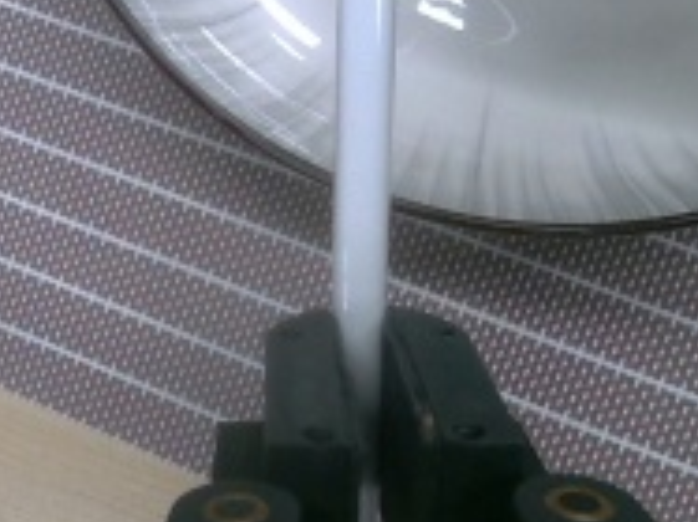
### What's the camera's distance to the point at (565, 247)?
About 16.0 cm.

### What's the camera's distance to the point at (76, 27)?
About 17.0 cm.

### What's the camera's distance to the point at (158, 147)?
About 16.7 cm.

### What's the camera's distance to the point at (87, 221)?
About 16.7 cm.

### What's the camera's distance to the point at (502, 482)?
About 7.4 cm.

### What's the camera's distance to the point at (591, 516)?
About 6.8 cm.

